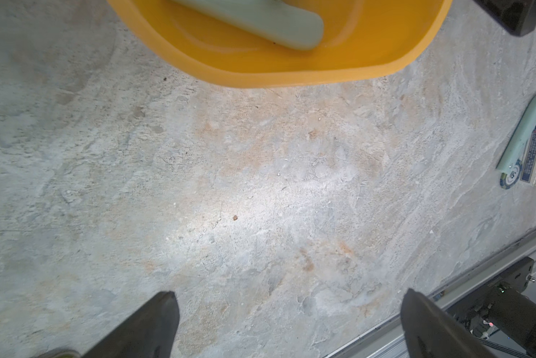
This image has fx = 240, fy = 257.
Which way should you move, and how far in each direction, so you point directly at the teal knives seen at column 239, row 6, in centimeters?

3.0 cm left, then 9.9 cm up.

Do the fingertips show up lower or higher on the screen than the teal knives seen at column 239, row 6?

Lower.

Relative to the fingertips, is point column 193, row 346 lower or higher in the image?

Lower.

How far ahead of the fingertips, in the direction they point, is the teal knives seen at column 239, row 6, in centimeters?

9.7 cm.

